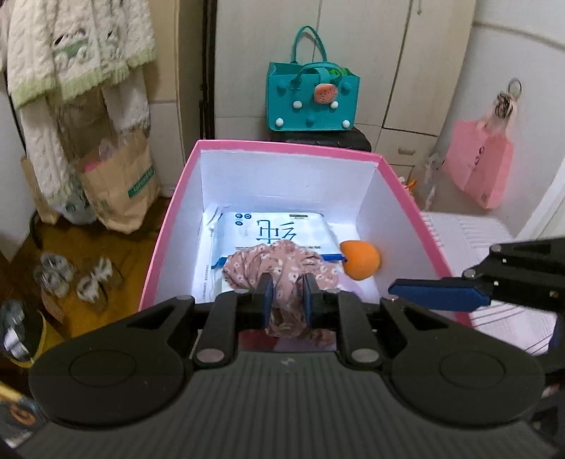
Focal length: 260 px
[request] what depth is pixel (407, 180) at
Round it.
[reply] 50in
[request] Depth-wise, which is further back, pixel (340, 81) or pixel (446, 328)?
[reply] Pixel (340, 81)
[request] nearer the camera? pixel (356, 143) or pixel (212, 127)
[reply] Pixel (356, 143)
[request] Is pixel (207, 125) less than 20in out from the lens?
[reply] No
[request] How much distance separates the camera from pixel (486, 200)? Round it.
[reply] 30in
